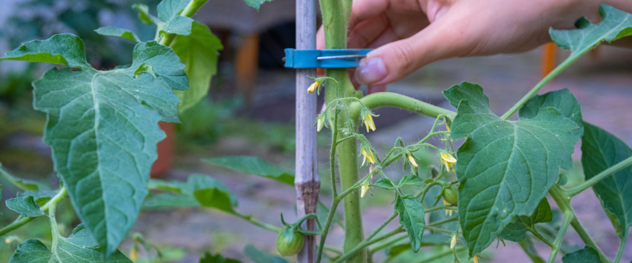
the green leaf at (504, 162), width
Tell me briefly. roughly 0.067 m
What's the blue plastic clip at (323, 58)'s width? Tell me briefly. 0.012 m or so.
Depth reading at the blue plastic clip at (323, 58)? Tell me briefly. 0.391 m from the camera.
Give the true size of the blue plastic clip at (323, 58) along its longest axis. Tell me briefly. Roughly 0.056 m at its longest.
